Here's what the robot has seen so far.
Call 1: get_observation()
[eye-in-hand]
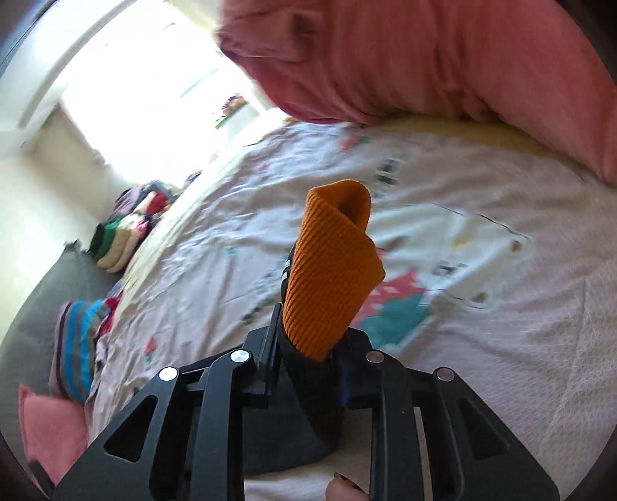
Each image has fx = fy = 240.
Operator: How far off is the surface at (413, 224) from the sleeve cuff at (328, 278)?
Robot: That's roughly 5.8 inches.
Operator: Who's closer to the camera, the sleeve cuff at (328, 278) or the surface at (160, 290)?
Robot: The sleeve cuff at (328, 278) is closest.
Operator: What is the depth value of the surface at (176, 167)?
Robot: Roughly 93.4 inches.
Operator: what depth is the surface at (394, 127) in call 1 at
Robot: It's 12.5 inches away.
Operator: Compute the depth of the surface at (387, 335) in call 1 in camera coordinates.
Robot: Estimated at 5.9 inches.
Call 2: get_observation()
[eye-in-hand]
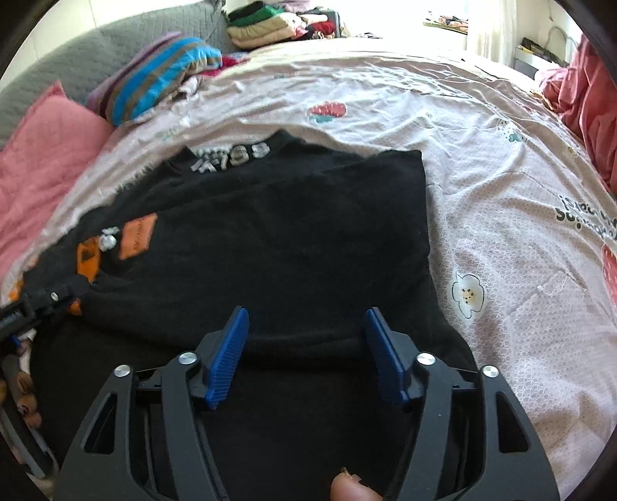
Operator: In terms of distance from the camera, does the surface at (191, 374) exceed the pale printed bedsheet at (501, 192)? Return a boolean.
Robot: False
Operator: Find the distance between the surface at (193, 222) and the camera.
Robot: Looks like 7.3 inches.
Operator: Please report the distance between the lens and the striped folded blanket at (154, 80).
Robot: 19.4 inches or so.
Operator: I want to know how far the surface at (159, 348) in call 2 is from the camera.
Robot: Roughly 4.8 inches.
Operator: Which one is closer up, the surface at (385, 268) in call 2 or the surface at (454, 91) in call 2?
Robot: The surface at (385, 268) in call 2 is closer.
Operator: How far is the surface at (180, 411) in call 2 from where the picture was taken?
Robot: About 1.8 inches.
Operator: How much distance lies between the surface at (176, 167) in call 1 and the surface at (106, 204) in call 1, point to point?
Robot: Best guess: 39.4 inches.
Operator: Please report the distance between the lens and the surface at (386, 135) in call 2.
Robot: Roughly 9.5 inches.
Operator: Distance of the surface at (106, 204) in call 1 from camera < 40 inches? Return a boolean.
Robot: False
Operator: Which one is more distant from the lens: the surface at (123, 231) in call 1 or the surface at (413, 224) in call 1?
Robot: The farther one is the surface at (123, 231) in call 1.
